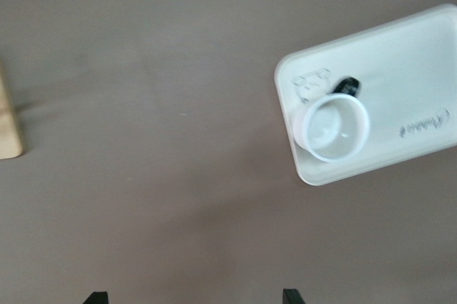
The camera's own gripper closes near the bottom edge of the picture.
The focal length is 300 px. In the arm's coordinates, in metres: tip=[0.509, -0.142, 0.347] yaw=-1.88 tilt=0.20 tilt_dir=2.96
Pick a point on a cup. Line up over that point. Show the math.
Cup: at (331, 125)
Where the gripper would land: (204, 164)
Gap right in the image ~ 0.216 m
Gap up in the image ~ 0.061 m
Image right, in the arm's axes = (cos(yaw), sin(yaw)) = (cos(-1.88), sin(-1.88)) = (-0.304, -0.953)
Image up, in the arm's axes = (-sin(yaw), cos(yaw)) = (0.953, -0.304)
Move = gap right * image right + gap up * image up = 0.216 * (-0.304, -0.953) + 0.061 * (0.953, -0.304) = (-0.008, -0.224) m
New position = tip + move = (0.509, -0.142) + (-0.008, -0.224) = (0.501, -0.366) m
Distance to move = sqrt((-0.008)**2 + (-0.224)**2) = 0.224 m
Lined up before the move (within 0.02 m)? 0.224 >= 0.02, so no
